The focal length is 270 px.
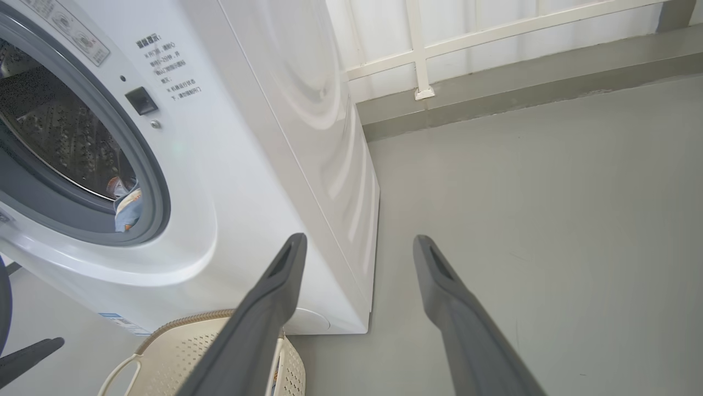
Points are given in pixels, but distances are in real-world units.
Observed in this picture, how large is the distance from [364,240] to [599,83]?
0.888 metres

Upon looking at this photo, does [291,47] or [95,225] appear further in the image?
[95,225]

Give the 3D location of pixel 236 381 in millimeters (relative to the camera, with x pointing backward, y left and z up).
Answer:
(-54, 23, -37)

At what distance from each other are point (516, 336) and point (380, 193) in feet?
1.465

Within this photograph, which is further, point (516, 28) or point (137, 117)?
point (516, 28)

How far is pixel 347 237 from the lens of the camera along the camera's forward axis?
427 millimetres

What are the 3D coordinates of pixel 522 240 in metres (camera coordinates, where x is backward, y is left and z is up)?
(-0.517, -0.329, -0.079)

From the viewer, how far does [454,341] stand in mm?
70

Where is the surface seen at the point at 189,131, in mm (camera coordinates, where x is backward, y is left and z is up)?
(-230, 138, 58)

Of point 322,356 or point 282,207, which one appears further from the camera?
point 322,356

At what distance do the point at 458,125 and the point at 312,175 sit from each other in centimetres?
73.5

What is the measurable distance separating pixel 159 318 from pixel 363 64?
917 millimetres

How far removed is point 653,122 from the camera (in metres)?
0.641

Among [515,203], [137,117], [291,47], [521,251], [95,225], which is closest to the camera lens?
[137,117]

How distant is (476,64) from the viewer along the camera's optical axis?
99.2 centimetres

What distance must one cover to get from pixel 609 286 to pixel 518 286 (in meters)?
0.128

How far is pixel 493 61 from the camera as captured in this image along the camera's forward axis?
97.9 centimetres

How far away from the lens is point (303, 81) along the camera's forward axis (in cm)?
34.0

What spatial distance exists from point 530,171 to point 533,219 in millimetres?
162

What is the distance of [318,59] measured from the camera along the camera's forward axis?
1.338 ft

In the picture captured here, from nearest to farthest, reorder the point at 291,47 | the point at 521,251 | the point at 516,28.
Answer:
the point at 291,47 < the point at 521,251 < the point at 516,28

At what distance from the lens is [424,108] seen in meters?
0.914

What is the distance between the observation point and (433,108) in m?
0.896
